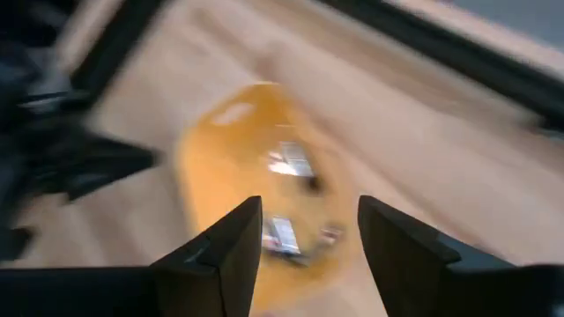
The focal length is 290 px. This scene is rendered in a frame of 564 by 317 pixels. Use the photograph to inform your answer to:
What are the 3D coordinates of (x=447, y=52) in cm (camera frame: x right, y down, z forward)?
(11.8, -8.0, 21.2)

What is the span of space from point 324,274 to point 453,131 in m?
0.145

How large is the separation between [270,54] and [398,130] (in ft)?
0.490

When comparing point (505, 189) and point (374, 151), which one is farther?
point (374, 151)

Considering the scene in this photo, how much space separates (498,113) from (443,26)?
0.075 meters

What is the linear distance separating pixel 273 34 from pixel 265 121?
0.099 meters

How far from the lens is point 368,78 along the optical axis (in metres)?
0.241

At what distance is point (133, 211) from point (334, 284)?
0.245m

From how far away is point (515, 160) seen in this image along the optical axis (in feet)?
0.621

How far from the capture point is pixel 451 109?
0.691 feet

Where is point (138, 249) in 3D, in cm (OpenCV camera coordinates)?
(-16.7, 10.0, 31.7)

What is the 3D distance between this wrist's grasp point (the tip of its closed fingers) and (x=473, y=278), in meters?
0.062

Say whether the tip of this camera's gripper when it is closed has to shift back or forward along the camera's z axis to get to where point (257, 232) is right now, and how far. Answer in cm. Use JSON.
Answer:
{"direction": "back", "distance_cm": 1.9}

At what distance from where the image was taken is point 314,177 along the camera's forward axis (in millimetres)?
246

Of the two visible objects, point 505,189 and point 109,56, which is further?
point 109,56

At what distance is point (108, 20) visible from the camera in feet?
1.327

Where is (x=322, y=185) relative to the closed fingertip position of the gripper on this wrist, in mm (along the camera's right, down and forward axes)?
(18, 3, 132)

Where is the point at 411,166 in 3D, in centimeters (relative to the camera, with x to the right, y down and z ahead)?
(9.2, 0.5, 21.6)

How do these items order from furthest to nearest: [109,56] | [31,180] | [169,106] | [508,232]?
[109,56] → [169,106] → [31,180] → [508,232]

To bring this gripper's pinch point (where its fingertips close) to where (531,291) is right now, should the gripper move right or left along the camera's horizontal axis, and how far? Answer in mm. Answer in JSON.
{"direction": "right", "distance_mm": 24}

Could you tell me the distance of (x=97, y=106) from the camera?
40.0 centimetres

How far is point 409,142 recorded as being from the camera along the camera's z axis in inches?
8.62

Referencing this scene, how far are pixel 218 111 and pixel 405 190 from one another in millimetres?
158

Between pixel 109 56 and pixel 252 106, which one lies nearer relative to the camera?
pixel 252 106

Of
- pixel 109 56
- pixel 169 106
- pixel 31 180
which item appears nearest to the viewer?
pixel 31 180

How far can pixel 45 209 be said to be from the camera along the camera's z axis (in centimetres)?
40.9

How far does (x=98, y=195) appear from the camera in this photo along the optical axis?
1.199ft
